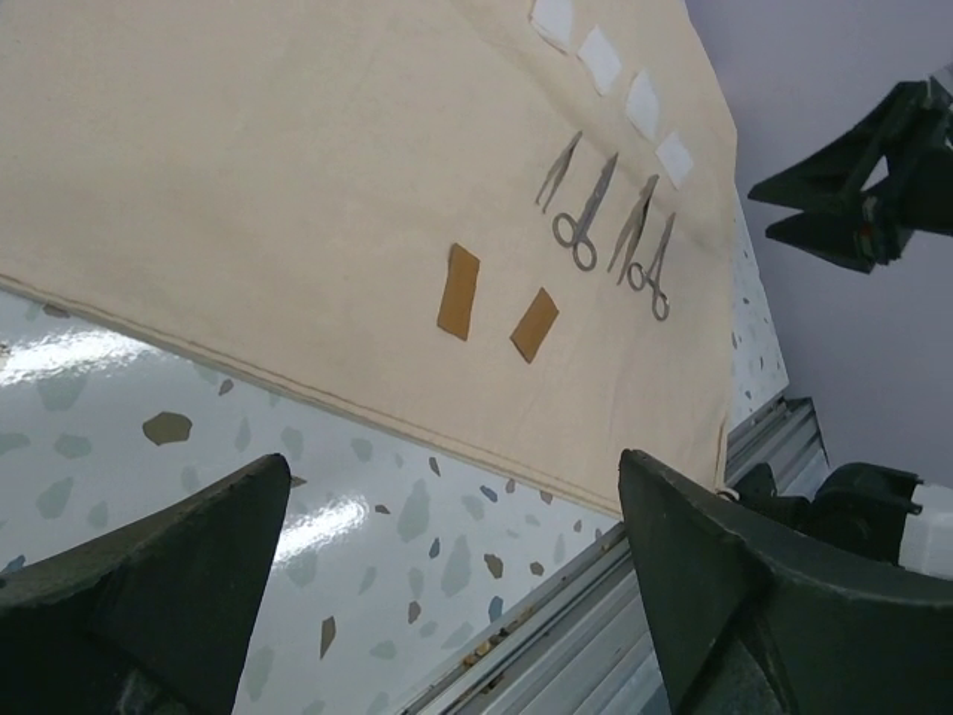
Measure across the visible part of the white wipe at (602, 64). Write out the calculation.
Actual span ≈ 4.7 cm
Edge pixels: (587, 36), (612, 82)
Span in the image = √((612 − 587)² + (82 − 36)²) = 52 px
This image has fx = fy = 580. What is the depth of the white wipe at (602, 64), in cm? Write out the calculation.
Distance = focal length × actual span / span in the image = 580 × 4.7 / 52 = 52.4 cm
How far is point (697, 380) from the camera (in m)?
0.57
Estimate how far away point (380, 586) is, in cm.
30.2
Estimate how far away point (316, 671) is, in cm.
27.1
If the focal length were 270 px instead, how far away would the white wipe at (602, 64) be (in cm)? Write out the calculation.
Distance = focal length × actual span / span in the image = 270 × 4.7 / 52 = 24.4 cm
